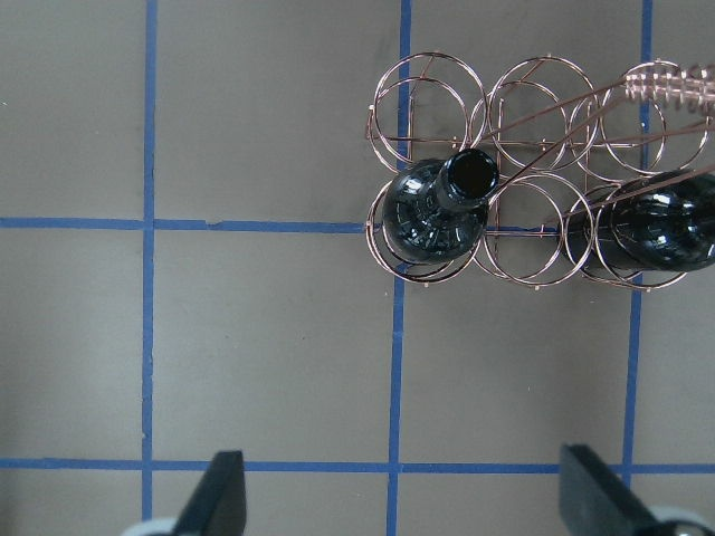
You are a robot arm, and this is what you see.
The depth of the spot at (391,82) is 0.500 metres.
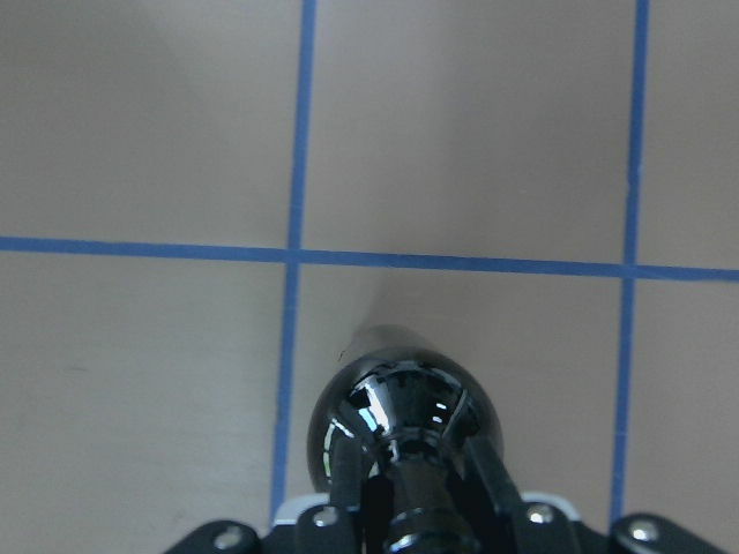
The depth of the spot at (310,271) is 0.378 metres.
